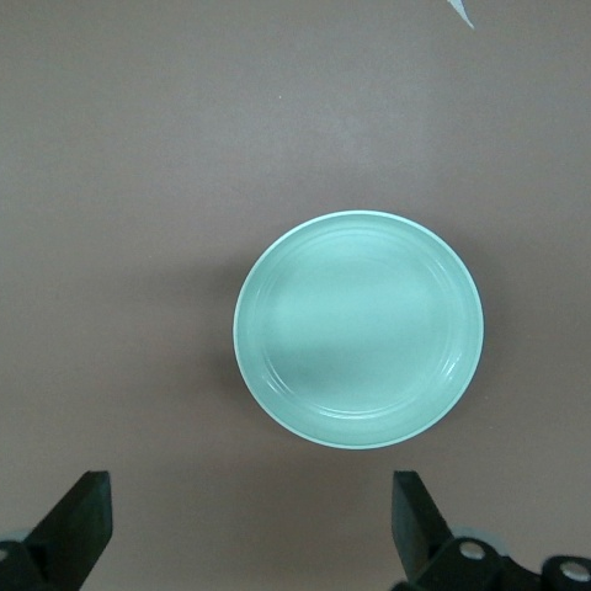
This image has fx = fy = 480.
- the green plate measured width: 19.7cm
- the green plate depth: 40.1cm
